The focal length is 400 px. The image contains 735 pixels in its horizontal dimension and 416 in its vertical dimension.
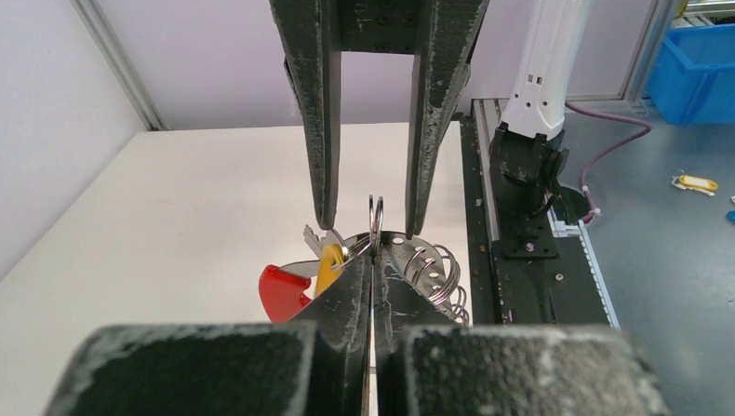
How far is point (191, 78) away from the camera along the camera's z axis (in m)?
0.857

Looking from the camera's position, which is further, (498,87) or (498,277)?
(498,87)

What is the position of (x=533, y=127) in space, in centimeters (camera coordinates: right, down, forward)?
(19.5, -9.5, 46.1)

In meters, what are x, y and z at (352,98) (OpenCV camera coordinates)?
(-0.032, -0.232, 0.844)

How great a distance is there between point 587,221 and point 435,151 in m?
0.521

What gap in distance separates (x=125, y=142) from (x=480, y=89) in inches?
30.00

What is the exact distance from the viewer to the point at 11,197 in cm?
64.0

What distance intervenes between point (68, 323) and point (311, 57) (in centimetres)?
61.8

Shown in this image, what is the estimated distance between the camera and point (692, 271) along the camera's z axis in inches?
18.82

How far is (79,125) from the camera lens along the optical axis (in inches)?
29.83

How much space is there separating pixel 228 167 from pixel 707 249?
75.7cm

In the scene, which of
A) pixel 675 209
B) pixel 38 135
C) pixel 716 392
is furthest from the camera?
pixel 38 135

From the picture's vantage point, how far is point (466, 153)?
27.83 inches

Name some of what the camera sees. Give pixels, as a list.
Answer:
- keyring (420, 273)

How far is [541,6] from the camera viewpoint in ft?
1.319

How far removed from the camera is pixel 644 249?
50.9 cm

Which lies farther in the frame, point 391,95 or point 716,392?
point 391,95

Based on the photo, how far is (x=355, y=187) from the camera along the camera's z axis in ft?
2.212
